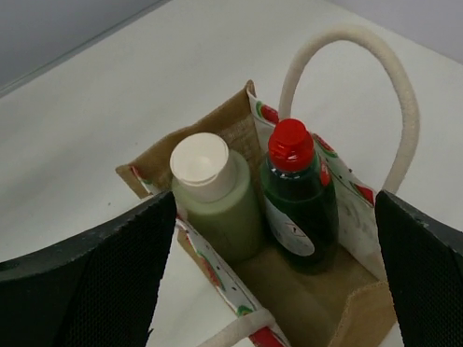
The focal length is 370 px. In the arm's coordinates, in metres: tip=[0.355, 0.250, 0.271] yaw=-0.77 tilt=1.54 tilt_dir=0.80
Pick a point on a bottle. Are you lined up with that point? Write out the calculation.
Bottle: at (212, 186)
Where the gripper would land if it went straight down: (294, 334)
Gap right in the image: about -0.057 m
Gap up in the image: about 0.076 m
Image right, in the arm's axes = (cos(yaw), sin(yaw)) = (cos(-0.77), sin(-0.77)) = (0.718, -0.696)
Image up, in the arm's axes = (-sin(yaw), cos(yaw)) = (0.696, 0.718)
Move = gap right * image right + gap up * image up = -0.057 * (0.718, -0.696) + 0.076 * (0.696, 0.718) = (0.012, 0.094) m
New position = tip + move = (0.355, 0.250) + (0.012, 0.094) = (0.367, 0.344) m
Length of the move = sqrt(0.012^2 + 0.094^2) = 0.095 m
Lined up (within 0.02 m)? 0.095 >= 0.02, so no
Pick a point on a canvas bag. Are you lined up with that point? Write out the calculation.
Canvas bag: at (326, 321)
Where the gripper would land if it went straight down: (294, 334)
Gap right in the image: about 0.031 m
Gap up in the image: about 0.010 m
Image right, in the arm's axes = (cos(yaw), sin(yaw)) = (cos(-0.77), sin(-0.77)) = (0.718, -0.696)
Image up, in the arm's axes = (-sin(yaw), cos(yaw)) = (0.696, 0.718)
Move = gap right * image right + gap up * image up = 0.031 * (0.718, -0.696) + 0.010 * (0.696, 0.718) = (0.029, -0.014) m
New position = tip + move = (0.355, 0.250) + (0.029, -0.014) = (0.384, 0.236) m
Length of the move = sqrt(0.029^2 + (-0.014)^2) = 0.032 m
Lined up (within 0.02 m)? 0.032 >= 0.02, so no
